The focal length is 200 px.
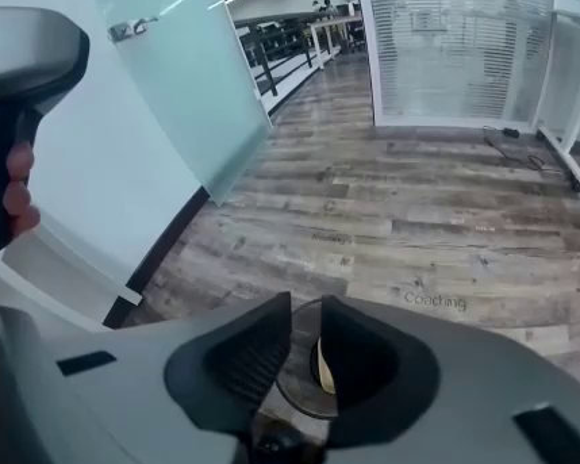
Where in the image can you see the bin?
(300,392)

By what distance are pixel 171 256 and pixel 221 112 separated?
101.3 cm

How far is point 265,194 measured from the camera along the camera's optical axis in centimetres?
127.0

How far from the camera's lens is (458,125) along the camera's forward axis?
111.0 centimetres

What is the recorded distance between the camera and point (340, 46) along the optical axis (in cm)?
436.8

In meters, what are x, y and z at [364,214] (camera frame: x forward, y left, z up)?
(0.945, -0.354, 0.078)

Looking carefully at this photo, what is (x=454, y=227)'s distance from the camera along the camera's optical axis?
29.34 inches

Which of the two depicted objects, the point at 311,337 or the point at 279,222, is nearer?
the point at 311,337

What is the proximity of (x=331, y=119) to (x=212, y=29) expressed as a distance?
1.23 metres

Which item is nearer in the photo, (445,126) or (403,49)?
(403,49)

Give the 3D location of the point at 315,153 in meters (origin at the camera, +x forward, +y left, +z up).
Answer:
(1.390, -0.182, 0.557)

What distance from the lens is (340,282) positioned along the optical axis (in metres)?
0.79

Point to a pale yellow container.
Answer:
(322,364)

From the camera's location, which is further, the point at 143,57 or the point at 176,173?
the point at 176,173

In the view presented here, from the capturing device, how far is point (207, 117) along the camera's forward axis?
1.17m

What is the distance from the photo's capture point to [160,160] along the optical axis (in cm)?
106.1

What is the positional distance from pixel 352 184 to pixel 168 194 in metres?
1.11

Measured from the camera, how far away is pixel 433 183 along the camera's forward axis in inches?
36.07

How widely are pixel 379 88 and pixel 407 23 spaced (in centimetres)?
47.6
